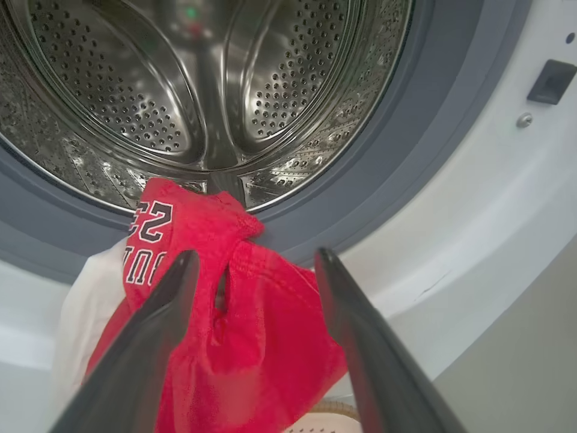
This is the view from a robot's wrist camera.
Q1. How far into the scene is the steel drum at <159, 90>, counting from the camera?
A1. From the viewpoint of this photo, the steel drum at <159, 90> is 45.0 centimetres away.

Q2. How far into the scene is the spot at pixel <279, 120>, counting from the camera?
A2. From the viewpoint of this photo, the spot at pixel <279, 120> is 52.3 centimetres away.

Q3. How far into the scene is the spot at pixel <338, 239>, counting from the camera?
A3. From the viewpoint of this photo, the spot at pixel <338, 239> is 23.1 centimetres away.

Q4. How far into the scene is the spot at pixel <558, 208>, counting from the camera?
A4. From the viewpoint of this photo, the spot at pixel <558, 208> is 21.4 centimetres away.

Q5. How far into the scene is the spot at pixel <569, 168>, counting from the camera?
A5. From the viewpoint of this photo, the spot at pixel <569, 168> is 19.6 centimetres away.

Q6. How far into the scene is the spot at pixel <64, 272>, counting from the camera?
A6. From the viewpoint of this photo, the spot at pixel <64, 272> is 20.0 centimetres away.

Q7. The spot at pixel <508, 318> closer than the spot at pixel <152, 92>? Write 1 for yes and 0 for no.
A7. 1

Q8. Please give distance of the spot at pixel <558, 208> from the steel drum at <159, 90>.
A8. The distance separating the spot at pixel <558, 208> and the steel drum at <159, 90> is roughly 49.6 centimetres.

